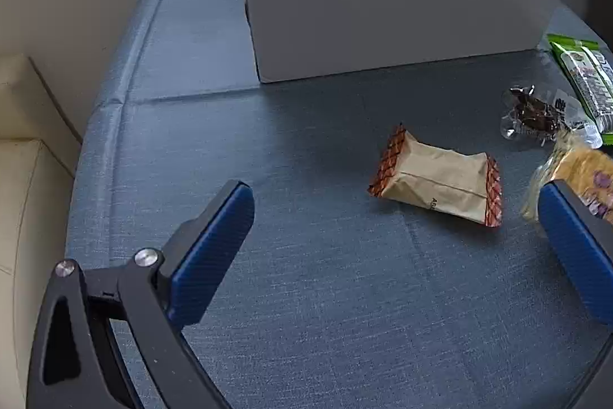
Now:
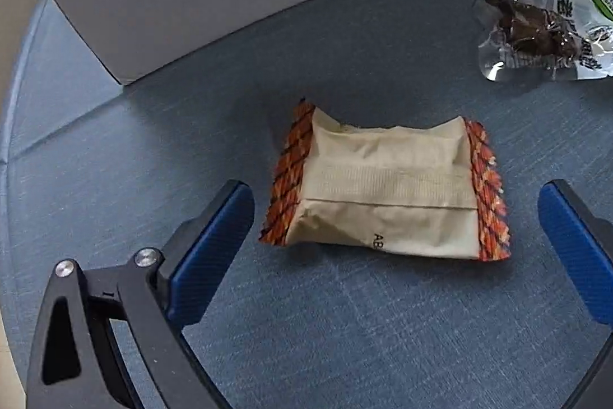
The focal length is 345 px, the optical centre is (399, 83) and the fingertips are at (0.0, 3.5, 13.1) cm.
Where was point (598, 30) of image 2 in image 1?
[578, 122]
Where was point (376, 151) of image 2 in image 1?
[440, 157]
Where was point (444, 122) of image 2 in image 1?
[475, 153]
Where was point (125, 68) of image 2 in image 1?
[269, 73]
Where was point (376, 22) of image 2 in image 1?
[443, 90]
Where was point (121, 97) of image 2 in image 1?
[259, 90]
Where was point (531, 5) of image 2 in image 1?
[538, 99]
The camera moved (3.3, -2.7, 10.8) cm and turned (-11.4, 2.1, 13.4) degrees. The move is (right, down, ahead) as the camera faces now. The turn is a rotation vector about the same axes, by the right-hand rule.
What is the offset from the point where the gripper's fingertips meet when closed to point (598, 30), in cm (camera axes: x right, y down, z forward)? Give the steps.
Same point in image 1: (578, 122)
Lens distortion: too large to triangulate
Depth by eye ≈ 17.5 cm
Right of the camera ≈ 11.6 cm
Down from the camera ≈ -3.1 cm
From the fingertips = (right, down, depth) − fingertips = (11.6, -3.1, 17.5) − (0.0, 3.5, 13.1) = (11.6, -6.6, 4.4) cm
If I closed now, would that point be between the fingertips? no
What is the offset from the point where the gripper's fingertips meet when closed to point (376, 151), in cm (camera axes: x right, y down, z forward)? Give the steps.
Same point in image 1: (440, 157)
Lens distortion: small
With the camera's turn undone = (440, 157) rotated by (11.4, -2.1, -13.4) degrees = (434, 78)
Shift in y = 78 − 151 = -73 px
Pixels from centre = 78 − 83 = -5 px
Depth = (focal length × move down − pixels from centre × move ahead) ÷ shift = (345 × (-2.7) − (-5) × 10.8) ÷ (-73) = (-931.5 − (-54)) ÷ (-73) = -877.5 ÷ (-73) = 12.0 cm
Right of the camera = (x − centre x) × depth ÷ focal length = (376 − 399) × 12.0 ÷ 345 = -0.8 cm
Down from the camera = (y − centre y) × depth ÷ focal length = (151 − 83) × 12.0 ÷ 345 = 2.4 cm
From the fingertips = (right, down, depth) − fingertips = (-0.8, 2.4, 12.0) − (0.0, 3.5, 13.1) = (-0.8, -1.1, -1.1) cm
If I closed now, would that point be between the fingertips? maybe
